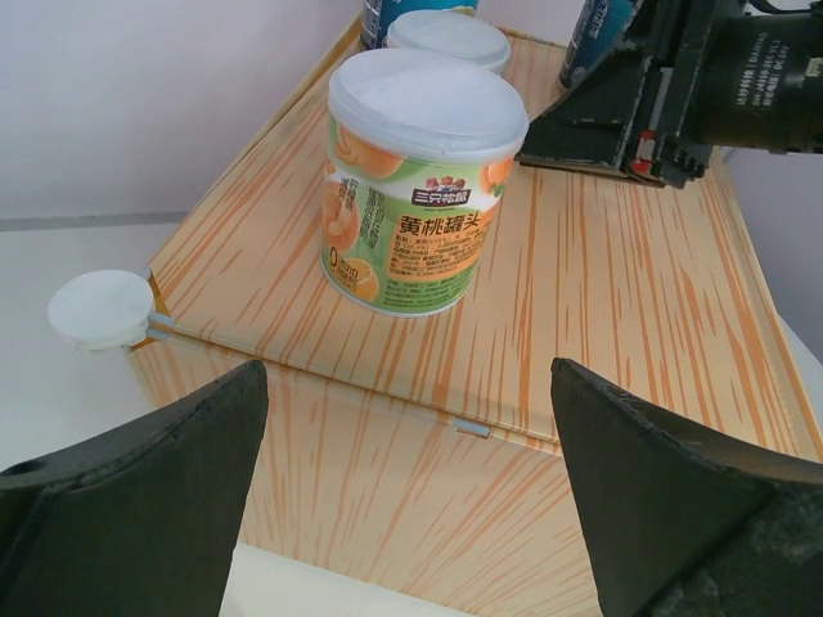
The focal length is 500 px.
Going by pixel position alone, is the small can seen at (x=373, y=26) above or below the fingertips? Above.
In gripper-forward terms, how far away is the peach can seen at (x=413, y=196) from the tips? Approx. 65 millimeters.
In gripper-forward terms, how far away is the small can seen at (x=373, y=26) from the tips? Approx. 319 millimeters.
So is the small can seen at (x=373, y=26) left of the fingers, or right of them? Left.
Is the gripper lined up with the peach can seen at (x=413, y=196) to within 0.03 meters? Yep.
